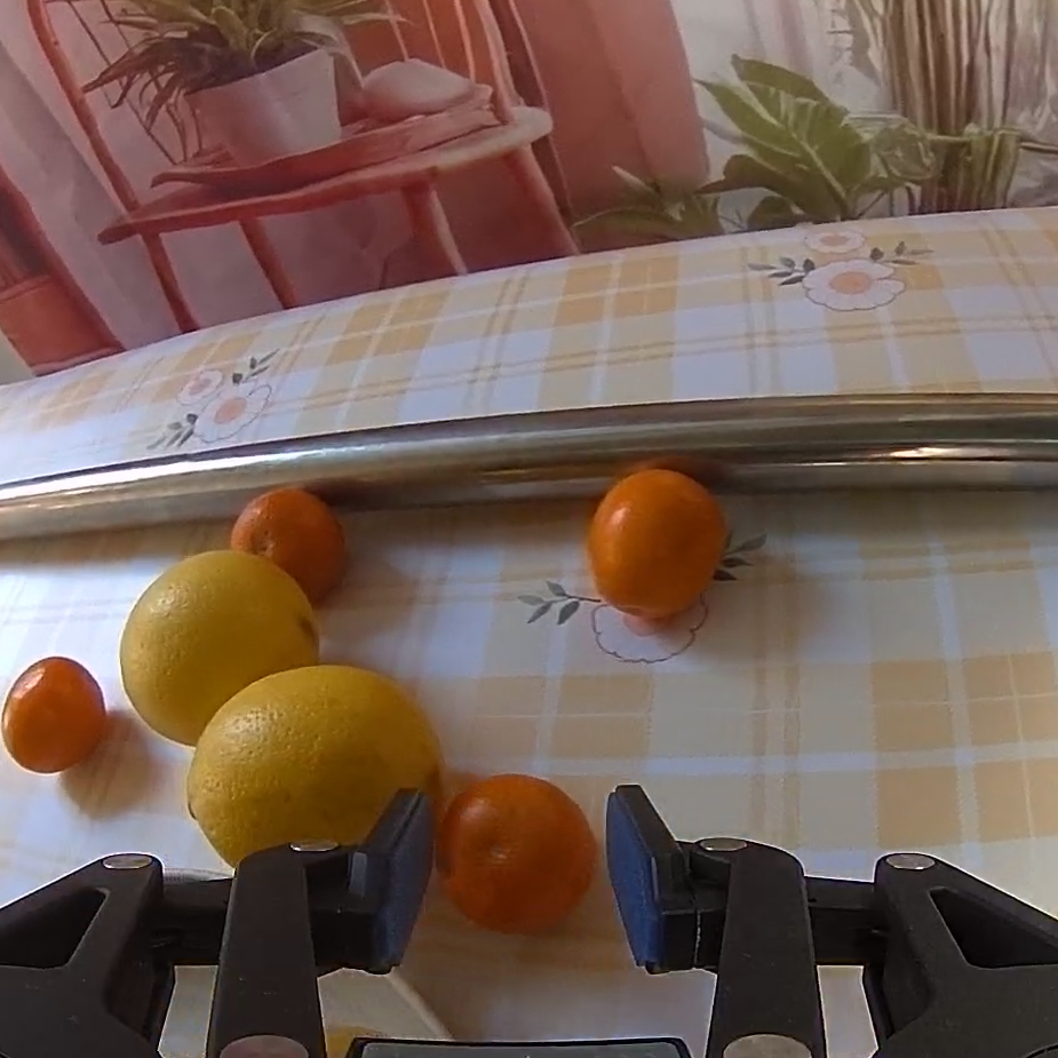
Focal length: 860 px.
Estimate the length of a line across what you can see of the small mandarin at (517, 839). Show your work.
Physical span ≈ 3.6 cm
Edges: (517, 774), (517, 935)
Span in pixels = 935 − 774 = 161 px
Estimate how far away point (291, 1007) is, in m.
0.062
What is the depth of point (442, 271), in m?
0.696
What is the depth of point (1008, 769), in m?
0.174
